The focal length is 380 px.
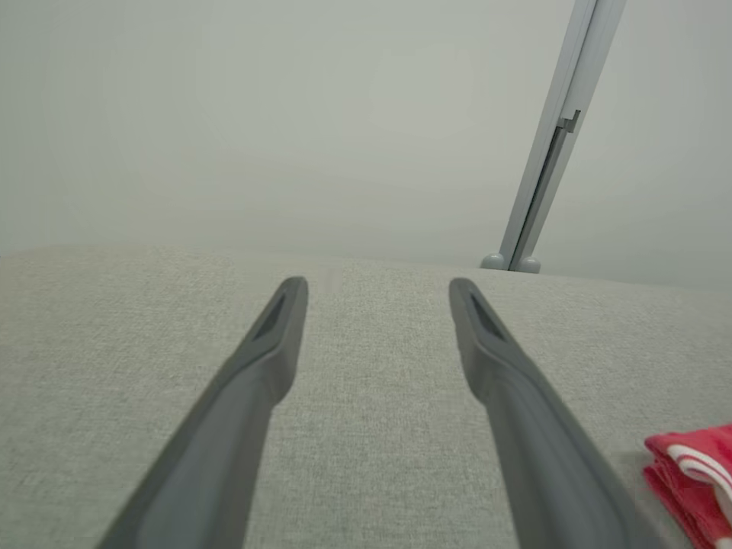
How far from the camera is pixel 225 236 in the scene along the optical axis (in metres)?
0.696

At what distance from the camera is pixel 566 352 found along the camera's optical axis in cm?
26.8

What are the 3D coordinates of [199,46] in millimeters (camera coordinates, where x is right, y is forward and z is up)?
(-241, 536, 330)

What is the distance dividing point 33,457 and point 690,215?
34.83 inches

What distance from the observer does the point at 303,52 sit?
532mm

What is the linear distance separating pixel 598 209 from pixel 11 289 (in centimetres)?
77.9

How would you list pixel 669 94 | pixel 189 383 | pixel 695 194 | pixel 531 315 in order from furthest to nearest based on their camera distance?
pixel 695 194, pixel 669 94, pixel 531 315, pixel 189 383

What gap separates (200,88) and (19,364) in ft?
1.559

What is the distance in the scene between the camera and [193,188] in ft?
2.135

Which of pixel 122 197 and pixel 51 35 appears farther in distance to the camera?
pixel 122 197

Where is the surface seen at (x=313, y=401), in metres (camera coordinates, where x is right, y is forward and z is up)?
(-0.030, 0.219, -0.073)

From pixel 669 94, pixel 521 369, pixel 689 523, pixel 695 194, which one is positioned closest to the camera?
pixel 521 369

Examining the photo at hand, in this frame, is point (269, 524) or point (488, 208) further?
point (488, 208)

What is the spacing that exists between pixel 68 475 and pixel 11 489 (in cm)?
2.3

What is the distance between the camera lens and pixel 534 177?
608 mm

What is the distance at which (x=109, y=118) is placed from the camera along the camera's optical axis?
23.56 inches

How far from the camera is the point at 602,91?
0.528 metres

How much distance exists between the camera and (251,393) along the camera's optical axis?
2.97 inches

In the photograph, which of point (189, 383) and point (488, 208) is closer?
point (189, 383)

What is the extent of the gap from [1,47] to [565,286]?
85.3cm

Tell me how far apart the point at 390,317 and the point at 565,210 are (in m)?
0.499

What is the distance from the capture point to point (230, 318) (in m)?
0.283

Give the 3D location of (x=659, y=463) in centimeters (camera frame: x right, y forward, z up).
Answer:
(15.3, 18.3, -9.9)
